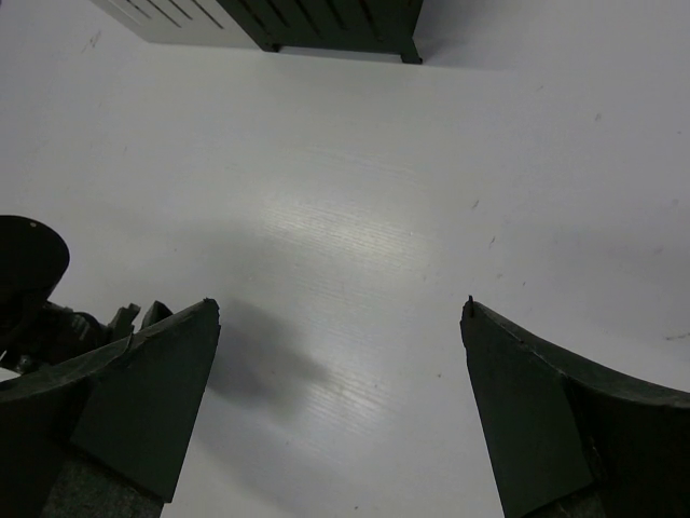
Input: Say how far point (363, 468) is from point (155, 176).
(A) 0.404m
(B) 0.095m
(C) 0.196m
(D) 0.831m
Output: (A)
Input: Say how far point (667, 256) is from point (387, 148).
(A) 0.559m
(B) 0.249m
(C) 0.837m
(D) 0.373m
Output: (B)
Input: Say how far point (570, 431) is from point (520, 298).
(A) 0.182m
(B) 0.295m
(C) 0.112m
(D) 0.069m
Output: (B)
